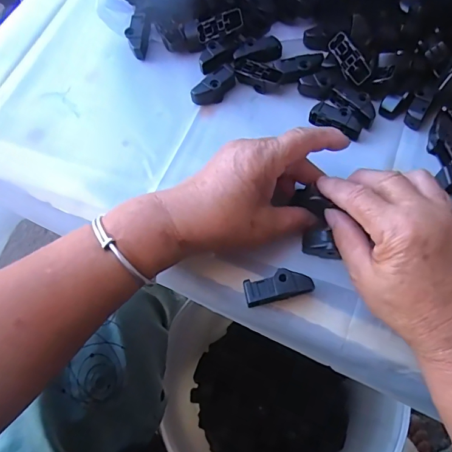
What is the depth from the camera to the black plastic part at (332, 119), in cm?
35.9
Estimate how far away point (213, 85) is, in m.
0.367
